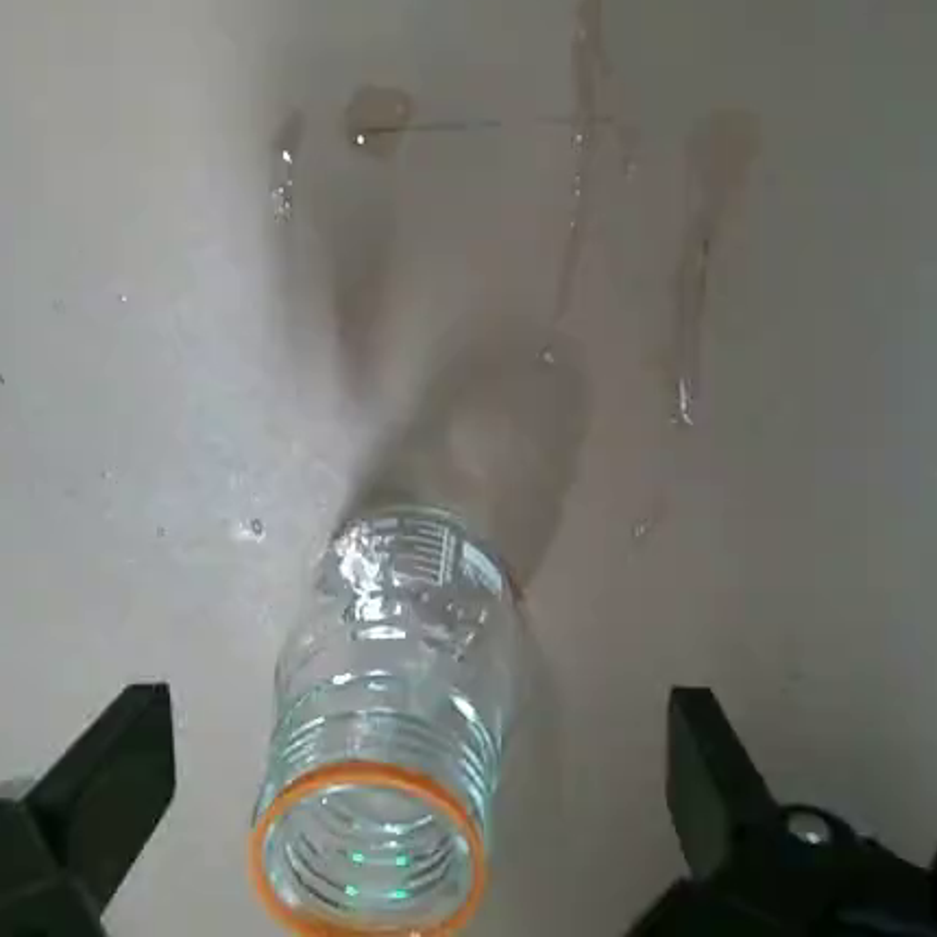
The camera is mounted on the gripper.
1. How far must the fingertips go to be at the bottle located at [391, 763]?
0.013 m.
